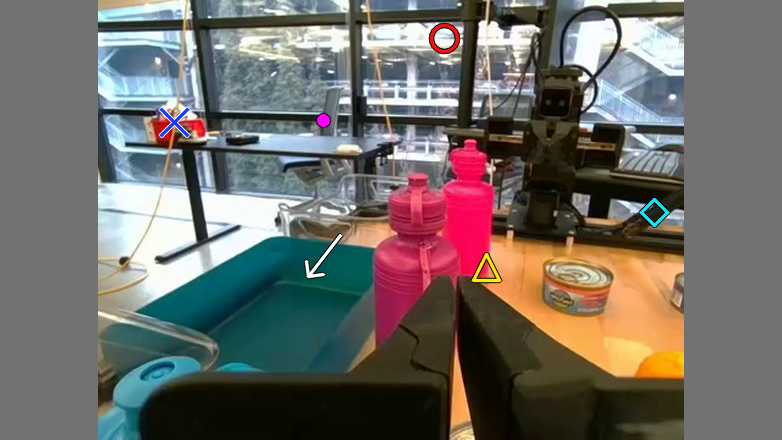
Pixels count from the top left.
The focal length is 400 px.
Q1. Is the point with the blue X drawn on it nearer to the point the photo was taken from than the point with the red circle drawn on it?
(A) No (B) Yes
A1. B

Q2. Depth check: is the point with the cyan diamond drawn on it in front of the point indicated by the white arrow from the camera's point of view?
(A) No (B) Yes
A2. A

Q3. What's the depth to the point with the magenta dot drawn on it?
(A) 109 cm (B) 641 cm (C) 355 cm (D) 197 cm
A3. C

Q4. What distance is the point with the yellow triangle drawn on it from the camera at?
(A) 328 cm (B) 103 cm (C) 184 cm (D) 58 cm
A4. D

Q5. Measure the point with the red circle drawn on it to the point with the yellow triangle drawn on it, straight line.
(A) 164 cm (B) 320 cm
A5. B

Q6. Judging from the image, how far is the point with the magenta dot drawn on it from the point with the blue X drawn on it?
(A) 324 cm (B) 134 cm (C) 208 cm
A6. B

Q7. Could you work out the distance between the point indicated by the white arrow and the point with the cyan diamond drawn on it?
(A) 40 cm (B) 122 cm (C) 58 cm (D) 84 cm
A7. C

